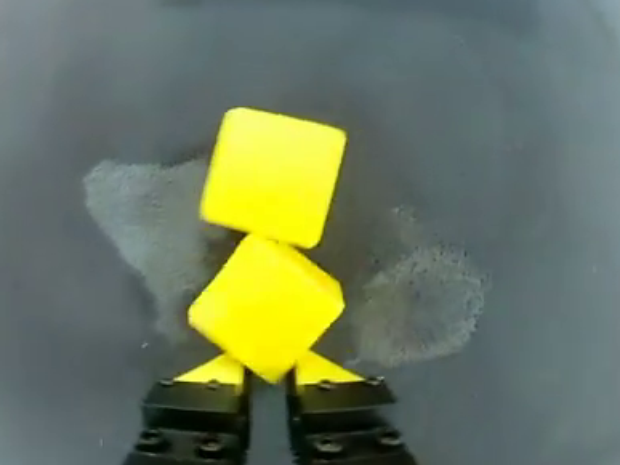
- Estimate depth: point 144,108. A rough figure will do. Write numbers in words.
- one hundred twelve millimetres
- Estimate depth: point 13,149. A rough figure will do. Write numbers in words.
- one hundred thirteen millimetres
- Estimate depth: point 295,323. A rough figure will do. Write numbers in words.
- eighty-eight millimetres
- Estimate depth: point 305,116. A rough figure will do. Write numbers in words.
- one hundred eleven millimetres
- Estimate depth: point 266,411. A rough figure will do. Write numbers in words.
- one hundred fifteen millimetres
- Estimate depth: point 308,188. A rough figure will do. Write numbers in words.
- eighty-four millimetres
